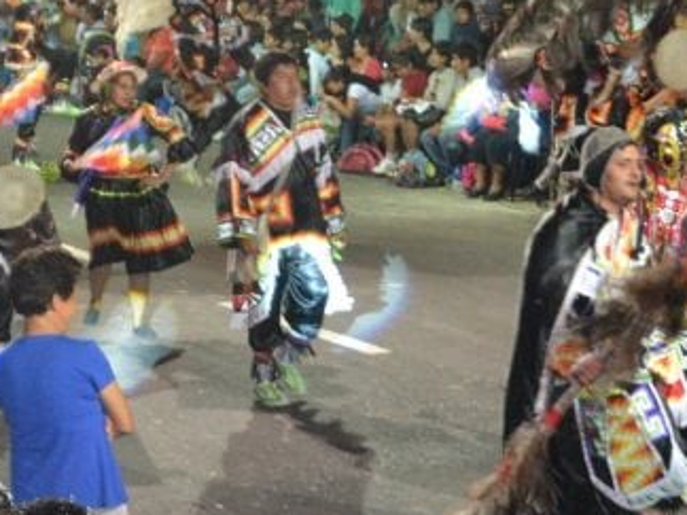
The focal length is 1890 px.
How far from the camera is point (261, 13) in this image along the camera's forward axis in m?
22.5

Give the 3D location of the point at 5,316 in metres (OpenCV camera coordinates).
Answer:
(-1.79, 0.31, 10.01)

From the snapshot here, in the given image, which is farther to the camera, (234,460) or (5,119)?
(5,119)

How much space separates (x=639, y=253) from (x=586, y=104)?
8.40ft

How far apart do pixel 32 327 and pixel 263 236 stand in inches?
147

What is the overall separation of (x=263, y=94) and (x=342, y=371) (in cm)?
175

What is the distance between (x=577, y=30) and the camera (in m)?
8.87

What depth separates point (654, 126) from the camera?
270 inches

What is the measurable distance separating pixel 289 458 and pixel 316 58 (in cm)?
1268

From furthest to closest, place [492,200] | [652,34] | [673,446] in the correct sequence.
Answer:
[492,200], [652,34], [673,446]

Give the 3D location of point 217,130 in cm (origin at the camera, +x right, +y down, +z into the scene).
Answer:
(-75, -76, 1125)

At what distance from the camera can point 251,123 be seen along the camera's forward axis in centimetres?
951

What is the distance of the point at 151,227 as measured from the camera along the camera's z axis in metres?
10.9

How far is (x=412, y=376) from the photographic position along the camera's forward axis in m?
10.4

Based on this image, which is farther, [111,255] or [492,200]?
[492,200]

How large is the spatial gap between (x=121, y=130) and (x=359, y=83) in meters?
9.77

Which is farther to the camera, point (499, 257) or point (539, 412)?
point (499, 257)

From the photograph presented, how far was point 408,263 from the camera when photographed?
13965mm

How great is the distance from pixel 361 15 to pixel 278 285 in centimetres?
1378

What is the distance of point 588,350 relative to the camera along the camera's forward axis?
20.3 feet

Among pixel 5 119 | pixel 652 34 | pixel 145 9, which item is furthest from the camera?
pixel 145 9

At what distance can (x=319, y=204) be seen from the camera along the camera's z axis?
951cm

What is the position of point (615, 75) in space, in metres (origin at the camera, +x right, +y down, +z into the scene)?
(1.25, -0.84, 8.73)
